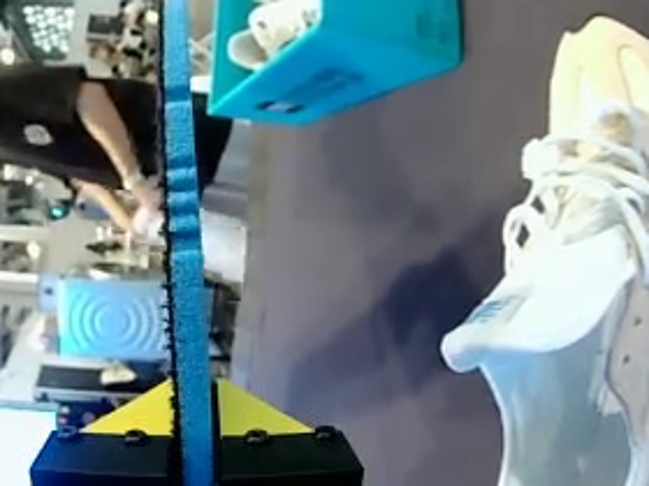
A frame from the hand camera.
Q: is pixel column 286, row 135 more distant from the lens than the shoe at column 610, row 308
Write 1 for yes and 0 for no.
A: 1
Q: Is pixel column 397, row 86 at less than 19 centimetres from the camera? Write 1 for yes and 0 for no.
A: 0
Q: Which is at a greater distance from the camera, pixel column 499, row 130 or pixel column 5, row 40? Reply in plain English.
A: Pixel column 5, row 40 is further.
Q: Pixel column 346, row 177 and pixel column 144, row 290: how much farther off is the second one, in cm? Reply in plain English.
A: 255.2 centimetres behind.
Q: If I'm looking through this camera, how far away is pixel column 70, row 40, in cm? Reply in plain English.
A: Close to 608.6 centimetres.
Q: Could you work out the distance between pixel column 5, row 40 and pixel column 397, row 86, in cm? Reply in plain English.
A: Close to 809.9 centimetres.
